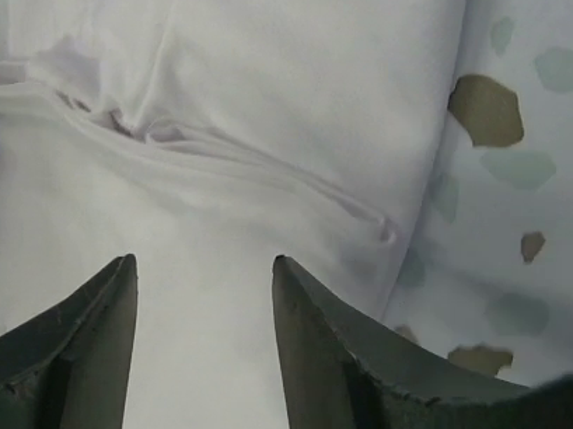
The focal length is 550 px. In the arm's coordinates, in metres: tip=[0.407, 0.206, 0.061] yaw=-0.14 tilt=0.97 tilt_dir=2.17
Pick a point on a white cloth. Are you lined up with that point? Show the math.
White cloth: pixel (236, 25)
Going straight down, the gripper lands at: (302, 237)
Gap right in the image ~ -0.023 m
Gap up in the image ~ 0.068 m
Image right, in the arm's axes = (cos(yaw), sin(yaw)) = (cos(-0.14), sin(-0.14)) = (0.990, -0.140)
Image up, in the arm's axes = (-sin(yaw), cos(yaw)) = (0.140, 0.990)
Move = gap right * image right + gap up * image up = -0.023 * (0.990, -0.140) + 0.068 * (0.140, 0.990) = (-0.013, 0.071) m
New position = tip + move = (0.407, 0.206) + (-0.013, 0.071) = (0.394, 0.277) m
Distance to move = sqrt((-0.013)**2 + 0.071**2) = 0.072 m
Lined up (within 0.02 m)? 0.072 >= 0.02, so no
